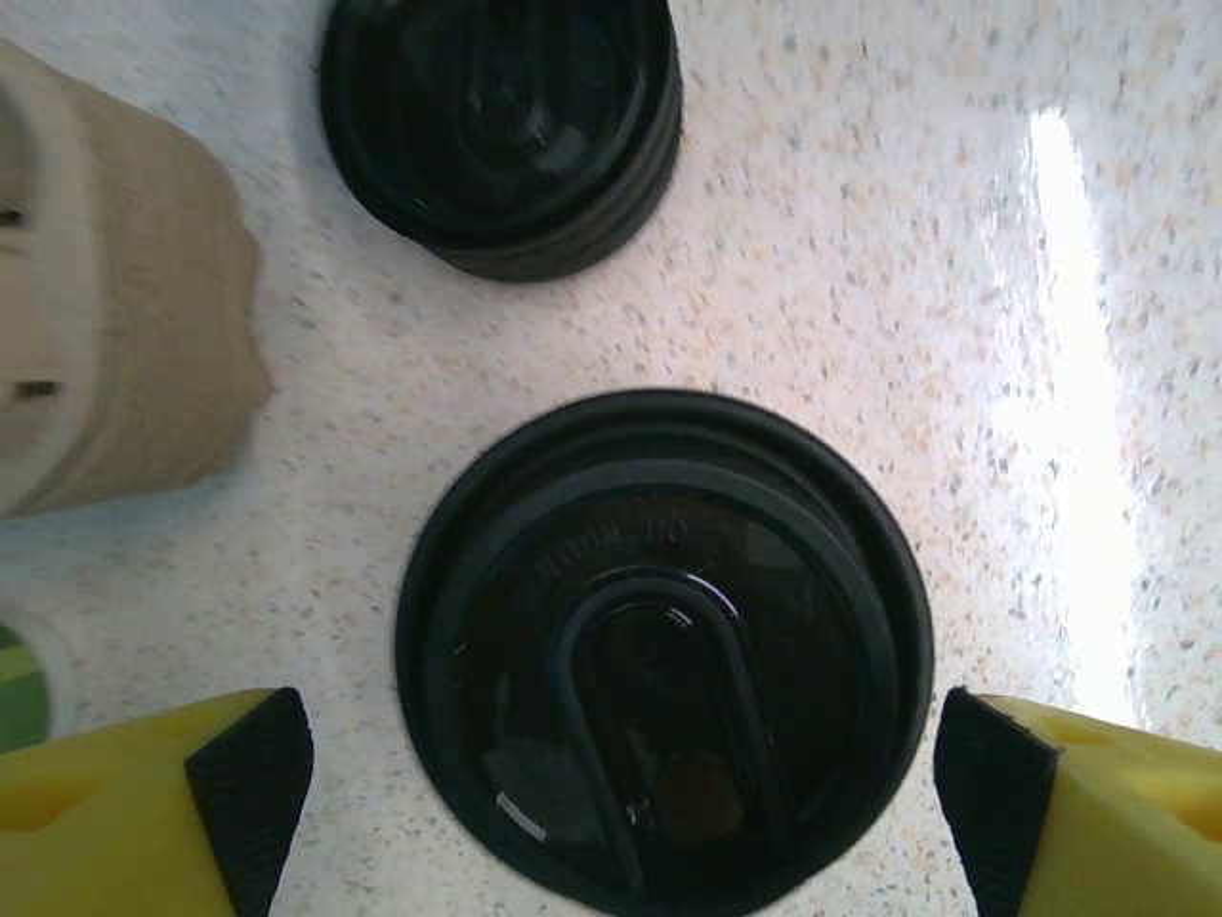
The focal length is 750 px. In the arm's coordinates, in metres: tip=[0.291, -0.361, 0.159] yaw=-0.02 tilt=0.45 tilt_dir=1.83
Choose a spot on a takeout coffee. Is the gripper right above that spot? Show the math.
Takeout coffee: at (663, 639)
Spot straight below the gripper: (638, 680)
Error right in the picture ≈ 0.004 m
Error up in the picture ≈ 0.007 m
Picture right, in the arm's axes = (cos(yaw), sin(yaw)) = (cos(-0.02), sin(-0.02)) = (1.000, -0.020)
Picture up, in the arm's axes = (-sin(yaw), cos(yaw)) = (0.020, 1.000)
Move = error right · picture right + error up · picture up = 0.004 · (1.000, -0.020) + 0.007 · (0.020, 1.000) = (0.004, 0.007) m
Target = tip + move = (0.291, -0.361) + (0.004, 0.007) = (0.295, -0.354) m
Distance to move = √(0.004² + 0.007²) = 0.008 m
Lined up (within 0.02 m)? 0.008 < 0.02, so yes
